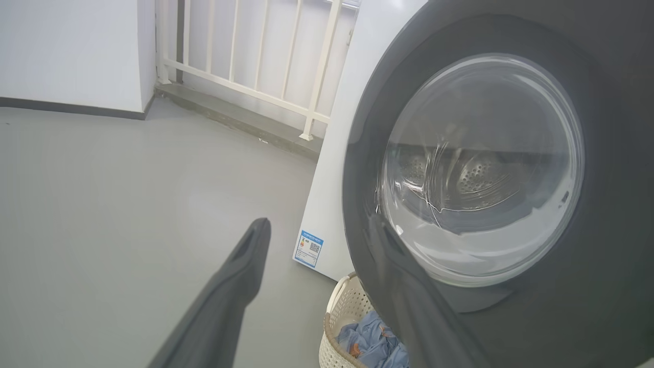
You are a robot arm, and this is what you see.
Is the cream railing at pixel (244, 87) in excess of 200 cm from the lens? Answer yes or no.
No.
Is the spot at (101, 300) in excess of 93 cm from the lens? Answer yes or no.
No.
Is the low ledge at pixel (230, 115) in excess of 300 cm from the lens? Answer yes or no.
No.
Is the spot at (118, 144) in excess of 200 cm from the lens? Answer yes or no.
No.
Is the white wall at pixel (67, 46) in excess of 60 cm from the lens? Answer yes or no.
Yes.
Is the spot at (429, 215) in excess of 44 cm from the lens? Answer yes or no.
Yes.
